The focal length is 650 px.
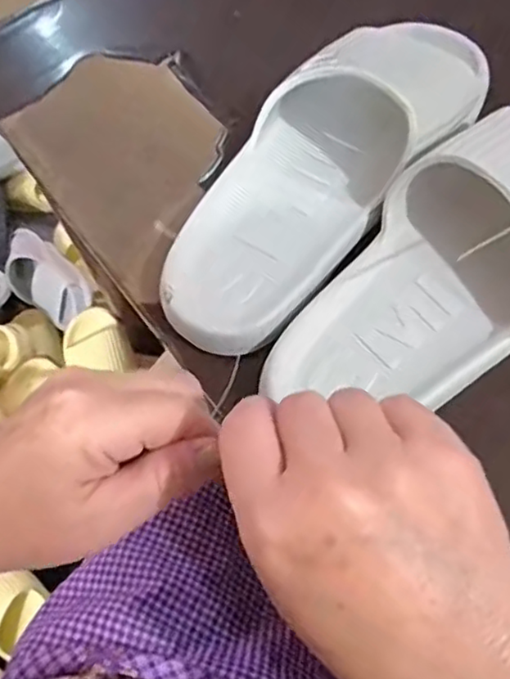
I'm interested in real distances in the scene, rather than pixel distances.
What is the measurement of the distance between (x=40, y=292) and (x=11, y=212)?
0.279 m

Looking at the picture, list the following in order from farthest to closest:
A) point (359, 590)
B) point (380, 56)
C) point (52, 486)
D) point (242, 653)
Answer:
point (242, 653)
point (380, 56)
point (52, 486)
point (359, 590)

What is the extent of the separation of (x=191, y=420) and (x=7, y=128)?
0.311 meters

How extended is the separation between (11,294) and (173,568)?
821 mm

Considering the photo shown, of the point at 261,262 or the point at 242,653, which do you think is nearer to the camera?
the point at 261,262

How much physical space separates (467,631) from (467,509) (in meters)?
0.034

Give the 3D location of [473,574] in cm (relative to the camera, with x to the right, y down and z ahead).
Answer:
(6.3, 6.8, 18.6)

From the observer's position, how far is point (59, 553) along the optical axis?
0.751 feet

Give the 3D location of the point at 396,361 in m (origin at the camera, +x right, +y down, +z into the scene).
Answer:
(0.076, 0.012, 0.348)

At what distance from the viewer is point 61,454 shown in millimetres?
223

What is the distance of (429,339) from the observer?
352mm

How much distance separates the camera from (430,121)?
14.22 inches

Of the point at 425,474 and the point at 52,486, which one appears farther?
the point at 52,486

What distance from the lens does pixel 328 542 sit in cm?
18.2

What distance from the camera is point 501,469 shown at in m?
0.337

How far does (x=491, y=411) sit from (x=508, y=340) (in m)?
0.040

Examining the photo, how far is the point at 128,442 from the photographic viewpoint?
23.4cm

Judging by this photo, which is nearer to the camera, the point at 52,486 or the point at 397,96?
the point at 52,486

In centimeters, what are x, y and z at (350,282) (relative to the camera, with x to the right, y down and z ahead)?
(5.3, -3.2, 36.3)

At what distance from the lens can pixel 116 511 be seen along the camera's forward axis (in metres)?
0.235

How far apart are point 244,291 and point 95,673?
291mm

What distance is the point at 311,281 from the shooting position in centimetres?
36.6

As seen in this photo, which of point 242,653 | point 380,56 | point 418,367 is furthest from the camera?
point 242,653
